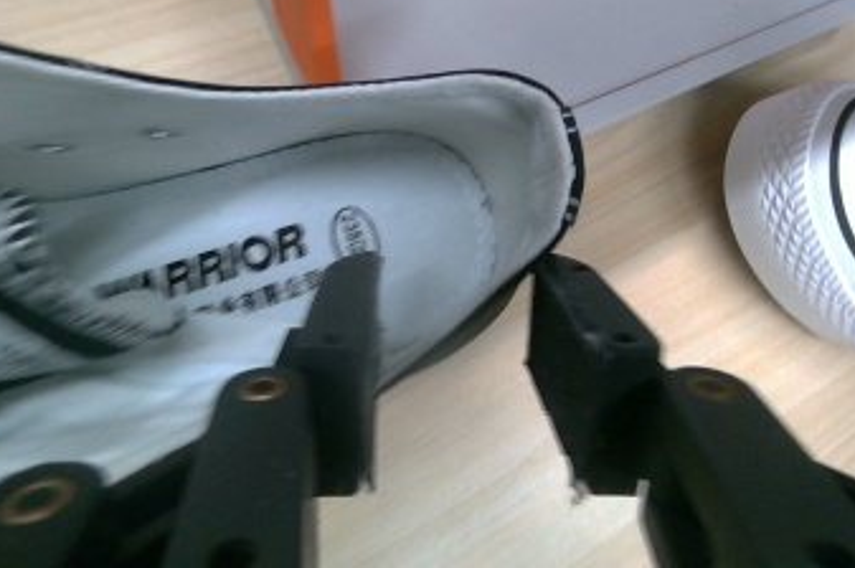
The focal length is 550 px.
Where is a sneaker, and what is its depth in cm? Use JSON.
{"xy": [835, 150], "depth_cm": 17.0}
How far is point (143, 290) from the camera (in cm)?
12.5
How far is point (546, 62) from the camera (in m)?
0.190
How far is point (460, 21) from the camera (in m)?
0.183
